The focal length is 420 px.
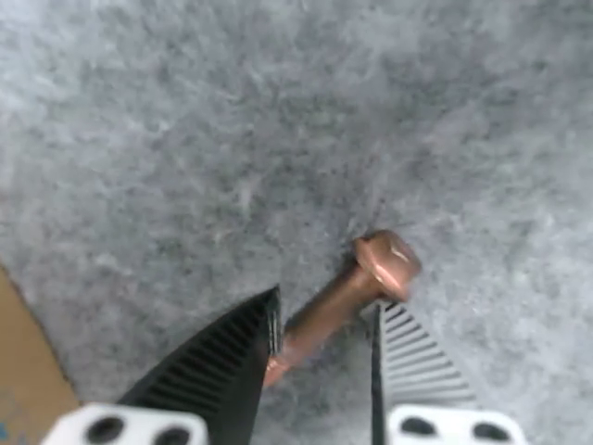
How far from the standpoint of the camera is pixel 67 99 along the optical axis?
0.332ft

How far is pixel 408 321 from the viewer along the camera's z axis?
0.361ft

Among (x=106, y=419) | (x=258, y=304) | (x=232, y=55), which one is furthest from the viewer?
(x=258, y=304)

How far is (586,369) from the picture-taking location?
135 millimetres

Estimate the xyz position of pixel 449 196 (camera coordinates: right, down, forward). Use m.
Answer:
(0.040, -0.007, 0.109)

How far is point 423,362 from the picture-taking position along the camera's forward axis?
3.69 inches

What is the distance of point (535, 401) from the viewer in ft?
0.46

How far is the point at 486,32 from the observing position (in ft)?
0.30

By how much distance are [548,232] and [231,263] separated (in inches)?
3.45

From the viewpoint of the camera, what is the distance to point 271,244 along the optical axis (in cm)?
11.7

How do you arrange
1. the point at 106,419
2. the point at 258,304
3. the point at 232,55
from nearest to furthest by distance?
the point at 106,419
the point at 232,55
the point at 258,304

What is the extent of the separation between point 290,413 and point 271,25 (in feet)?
0.40

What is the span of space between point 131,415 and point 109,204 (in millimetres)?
59

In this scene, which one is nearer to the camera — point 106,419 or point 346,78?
point 106,419

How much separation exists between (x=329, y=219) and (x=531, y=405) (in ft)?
0.32

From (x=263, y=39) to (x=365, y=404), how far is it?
117 millimetres

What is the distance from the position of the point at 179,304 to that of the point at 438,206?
0.264 ft

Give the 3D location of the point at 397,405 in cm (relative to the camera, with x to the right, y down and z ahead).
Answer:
(1.9, 3.4, 7.9)

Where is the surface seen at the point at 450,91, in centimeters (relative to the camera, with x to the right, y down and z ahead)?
(3.6, -3.1, 9.8)

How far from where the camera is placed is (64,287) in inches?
4.83

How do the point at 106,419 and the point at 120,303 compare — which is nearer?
the point at 106,419

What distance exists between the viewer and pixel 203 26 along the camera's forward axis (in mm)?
93

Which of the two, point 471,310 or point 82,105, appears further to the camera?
point 471,310
